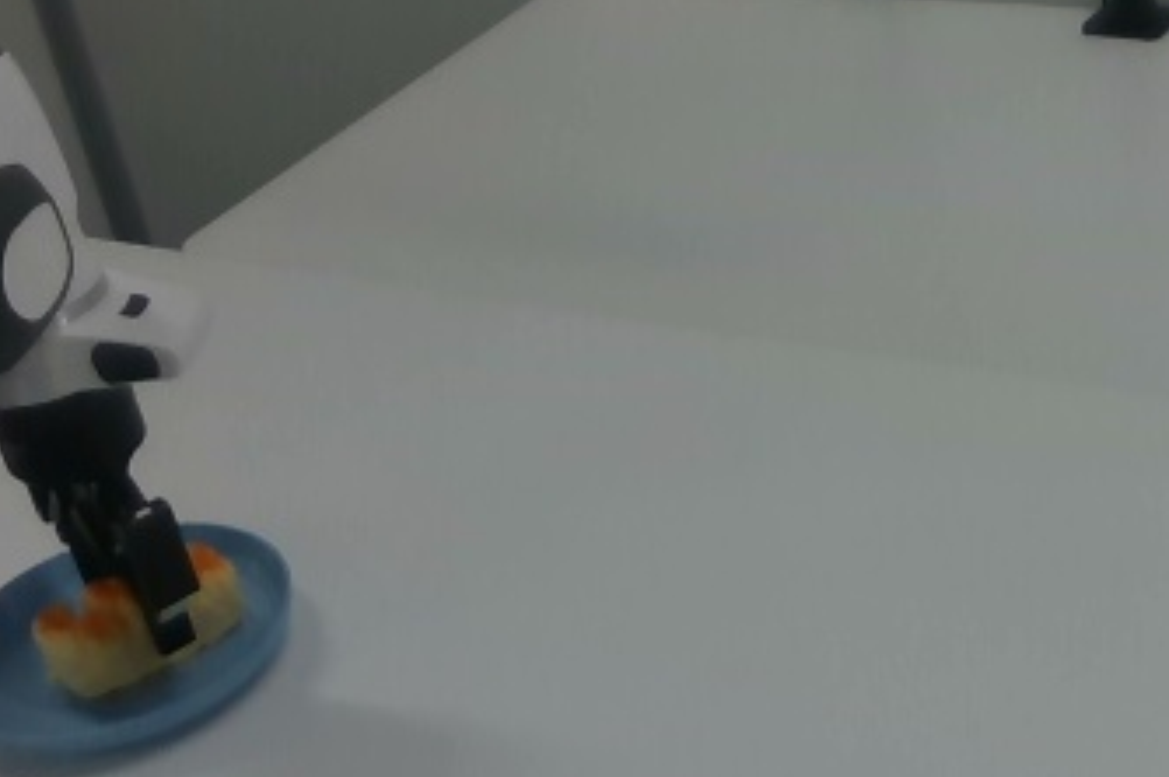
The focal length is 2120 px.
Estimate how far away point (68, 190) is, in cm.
108.5
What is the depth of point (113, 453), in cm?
114.3
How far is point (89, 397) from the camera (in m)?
1.127
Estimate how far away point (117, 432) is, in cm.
114.2
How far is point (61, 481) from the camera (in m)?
1.136
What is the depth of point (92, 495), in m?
1.149
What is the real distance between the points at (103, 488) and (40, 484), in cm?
3.2
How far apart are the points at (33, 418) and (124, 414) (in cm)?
4.8
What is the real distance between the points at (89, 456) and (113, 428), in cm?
2.0
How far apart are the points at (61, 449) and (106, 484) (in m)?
0.033
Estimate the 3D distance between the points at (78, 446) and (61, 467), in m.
0.015
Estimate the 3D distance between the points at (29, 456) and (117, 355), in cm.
8.4
